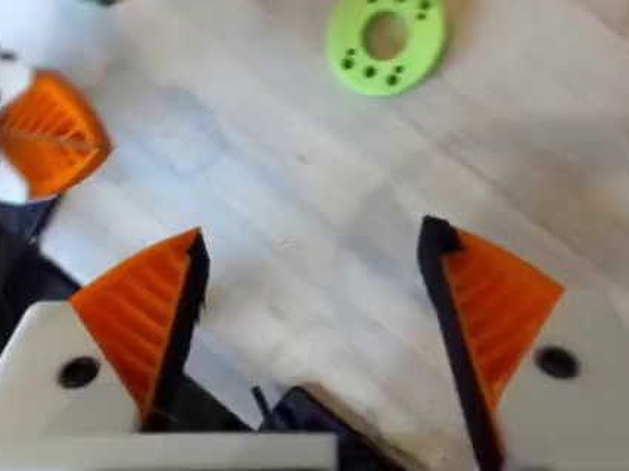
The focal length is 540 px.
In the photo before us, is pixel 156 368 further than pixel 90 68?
No

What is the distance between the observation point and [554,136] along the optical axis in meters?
0.423

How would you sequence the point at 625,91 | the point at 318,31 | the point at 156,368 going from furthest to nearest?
the point at 318,31, the point at 625,91, the point at 156,368

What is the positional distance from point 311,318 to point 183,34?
0.921 ft

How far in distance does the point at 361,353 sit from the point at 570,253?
192 millimetres

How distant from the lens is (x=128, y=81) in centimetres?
49.9

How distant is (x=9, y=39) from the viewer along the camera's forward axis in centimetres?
52.3

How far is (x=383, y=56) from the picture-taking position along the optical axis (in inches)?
17.19

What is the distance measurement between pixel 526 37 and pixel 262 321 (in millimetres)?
325

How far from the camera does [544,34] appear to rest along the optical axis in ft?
1.361

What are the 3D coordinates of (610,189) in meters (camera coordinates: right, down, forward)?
(0.227, -0.036, 0.419)

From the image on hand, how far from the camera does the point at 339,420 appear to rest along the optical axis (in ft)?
1.628

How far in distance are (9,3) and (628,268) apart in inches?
23.78

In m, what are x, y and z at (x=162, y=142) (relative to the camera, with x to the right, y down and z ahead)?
(-0.141, -0.087, 0.499)

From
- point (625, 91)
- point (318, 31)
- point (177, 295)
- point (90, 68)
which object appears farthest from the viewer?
point (90, 68)

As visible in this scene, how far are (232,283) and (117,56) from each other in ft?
0.779

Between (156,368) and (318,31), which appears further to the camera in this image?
(318,31)

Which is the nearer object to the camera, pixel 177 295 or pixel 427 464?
pixel 177 295

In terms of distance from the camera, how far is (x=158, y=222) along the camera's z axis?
0.511m

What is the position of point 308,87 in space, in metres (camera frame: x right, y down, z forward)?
(-0.005, -0.127, 0.461)

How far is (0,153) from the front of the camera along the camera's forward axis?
324 mm

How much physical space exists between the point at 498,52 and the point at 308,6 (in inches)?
6.26

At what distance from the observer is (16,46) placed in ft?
1.713
